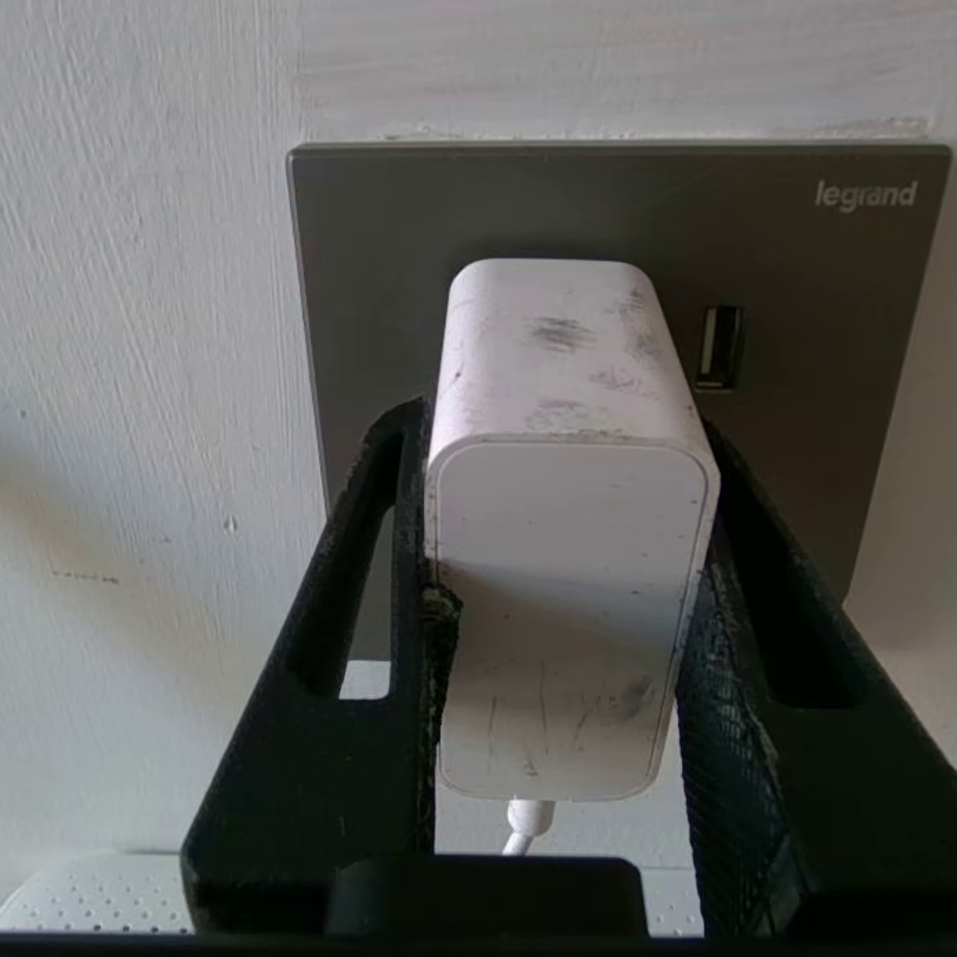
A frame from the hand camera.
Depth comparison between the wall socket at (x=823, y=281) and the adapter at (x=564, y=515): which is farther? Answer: wall socket
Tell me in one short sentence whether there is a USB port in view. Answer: Yes, there is a USB port in view.
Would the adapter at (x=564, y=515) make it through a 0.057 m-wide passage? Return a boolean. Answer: True
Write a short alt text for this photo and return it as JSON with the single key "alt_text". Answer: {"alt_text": "A black two-jaw gripper around a scuffed white power adapter at a grey wall plate"}
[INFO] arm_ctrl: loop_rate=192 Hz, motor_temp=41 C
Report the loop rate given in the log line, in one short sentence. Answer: The loop rate is 192 Hz.
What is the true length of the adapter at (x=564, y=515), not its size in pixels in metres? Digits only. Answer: 0.066
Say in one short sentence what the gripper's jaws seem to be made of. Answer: They seem to be made of black plastic or rubber.
